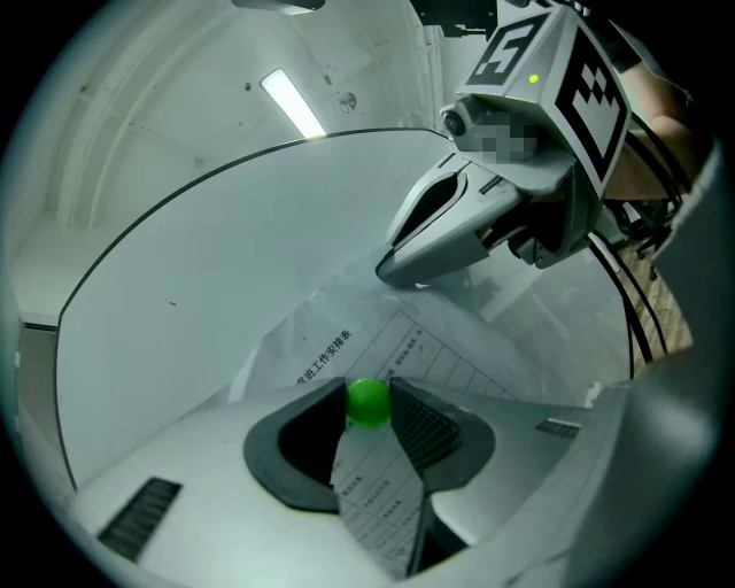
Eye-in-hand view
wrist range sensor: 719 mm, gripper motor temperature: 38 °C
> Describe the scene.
A gripper is in the foreground, with a green ball-like spot between its fingertips, above a printed sheet in a clear sleeve on a white table. A second gripper with black-and-white markers reaches in from the upper right and touches the sleeve. A lit ceiling light and white walls are in the background.
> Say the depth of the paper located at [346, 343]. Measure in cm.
11.4
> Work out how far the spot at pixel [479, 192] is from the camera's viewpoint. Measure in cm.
7.6
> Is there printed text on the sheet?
Yes, there is.
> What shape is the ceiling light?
The ceiling light is a long, narrow rectangle.
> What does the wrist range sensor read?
The wrist range sensor reads 719 mm.
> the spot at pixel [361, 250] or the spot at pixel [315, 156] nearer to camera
spot at pixel [361, 250]
